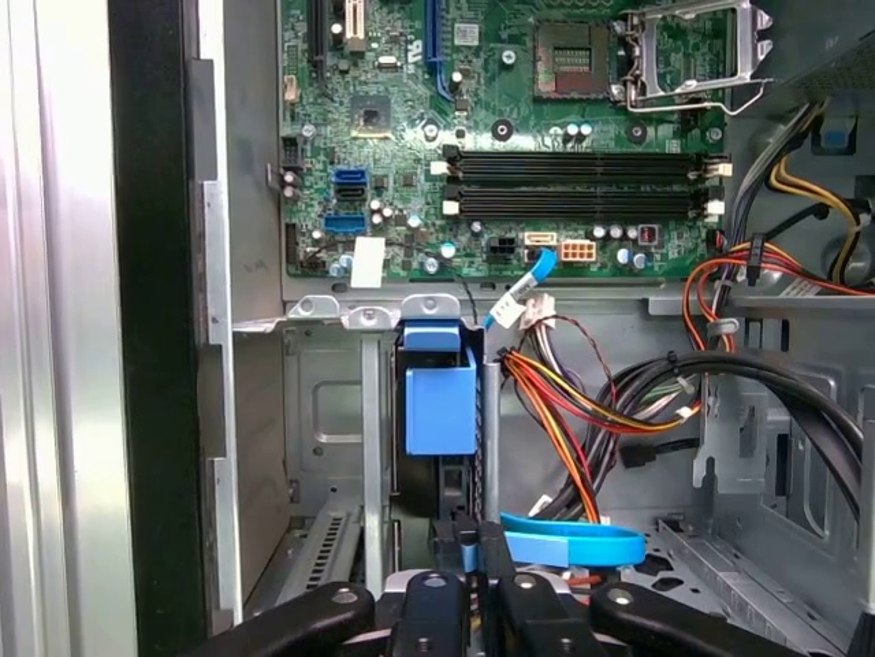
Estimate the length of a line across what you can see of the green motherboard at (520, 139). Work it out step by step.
Actual size: about 24.3 cm
Edges: (282, 139), (722, 139)
Size in the image = 722 - 282 = 440 px
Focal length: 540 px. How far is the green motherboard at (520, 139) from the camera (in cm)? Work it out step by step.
Depth = focal length * actual size / size in the image = 540 * 24.3 / 440 = 29.8 cm
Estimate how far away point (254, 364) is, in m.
0.26
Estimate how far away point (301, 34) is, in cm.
29.0
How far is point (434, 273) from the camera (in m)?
0.30
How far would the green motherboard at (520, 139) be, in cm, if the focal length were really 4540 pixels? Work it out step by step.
Depth = focal length * actual size / size in the image = 4540 * 24.3 / 440 = 250.7 cm
